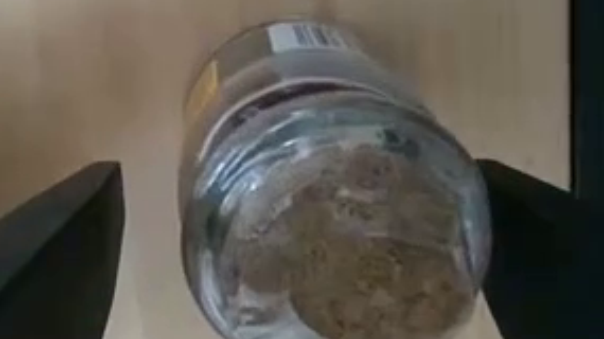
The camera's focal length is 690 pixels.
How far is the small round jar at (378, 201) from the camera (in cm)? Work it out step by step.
Actual size ≈ 3.9 cm
Edge pixels: (179, 201), (486, 201)
Apparent size = 486 − 179 = 307 px
Depth = focal length × actual size / apparent size = 690 × 3.9 / 307 = 8.8 cm
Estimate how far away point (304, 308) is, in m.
0.084
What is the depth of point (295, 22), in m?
0.128
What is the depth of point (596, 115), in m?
0.136
